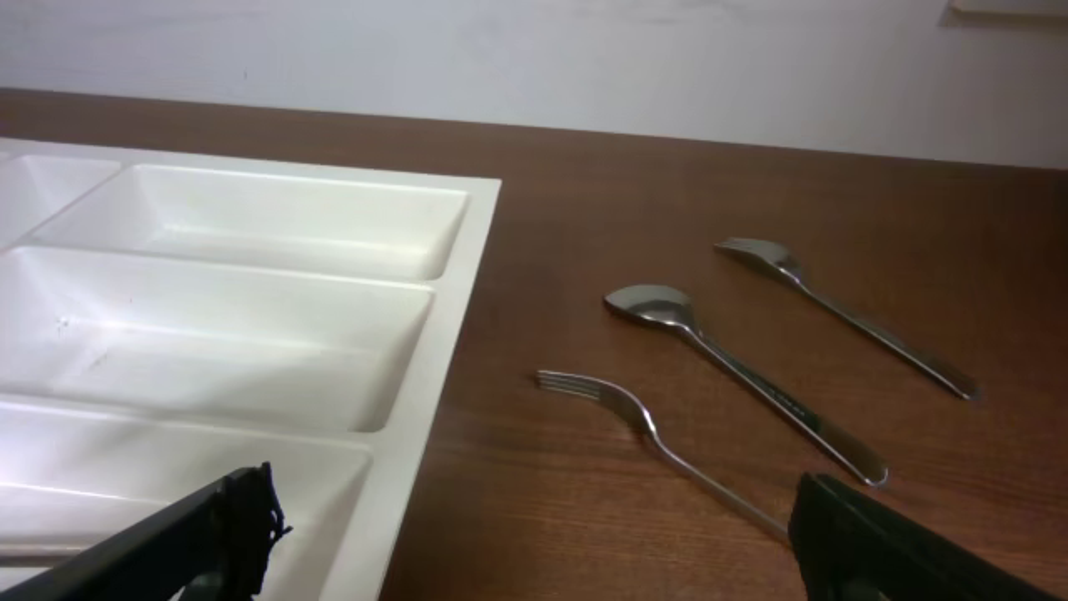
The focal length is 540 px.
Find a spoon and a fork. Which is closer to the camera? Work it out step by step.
Spoon: at (654, 306), depth ≈ 35.1 cm
Fork: at (761, 252), depth ≈ 40.3 cm
Depths: 35.1 < 40.3
Closer to the camera: spoon
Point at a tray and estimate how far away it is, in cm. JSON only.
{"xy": [236, 291], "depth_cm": 30.7}
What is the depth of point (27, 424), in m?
0.225
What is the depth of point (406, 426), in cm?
22.6
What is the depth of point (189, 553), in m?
0.072
